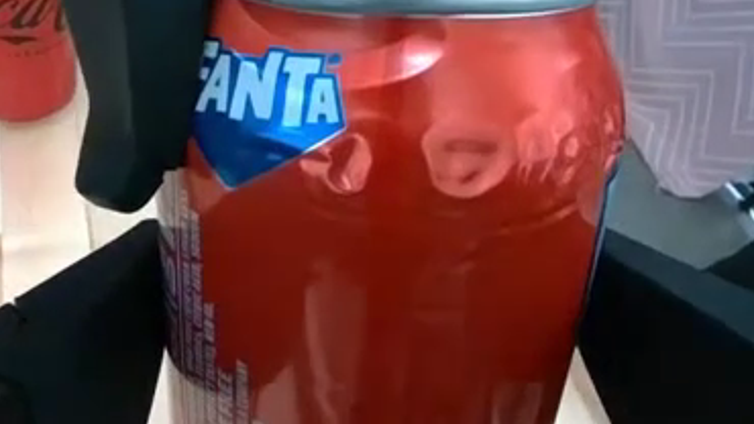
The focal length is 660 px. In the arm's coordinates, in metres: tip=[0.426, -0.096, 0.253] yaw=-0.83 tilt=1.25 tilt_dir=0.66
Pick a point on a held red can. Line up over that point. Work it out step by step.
Held red can: at (394, 213)
Spot straight below the gripper: (368, 251)
Error right in the picture ~ -0.008 m (measured in the arm's xy plane; from this camera angle, the point appears right of the landing spot)
Error up in the picture ~ -0.022 m (measured in the arm's xy plane; from this camera angle, the point appears above the landing spot)
Picture right, in the arm's axes = (cos(yaw), sin(yaw)) = (cos(-0.83), sin(-0.83)) = (0.675, -0.738)
Picture up, in the arm's axes = (-sin(yaw), cos(yaw)) = (0.738, 0.675)
Move = error right * picture right + error up * picture up = -0.008 * (0.675, -0.738) + (-0.022) * (0.738, 0.675) = (-0.022, -0.009) m
Goal = tip + move = (0.426, -0.096) + (-0.022, -0.009) = (0.404, -0.105) m
Distance to move = sqrt((-0.022)**2 + (-0.009)**2) = 0.024 m
Lined up to begin with (within 0.02 m)? 0.024 >= 0.02, so no
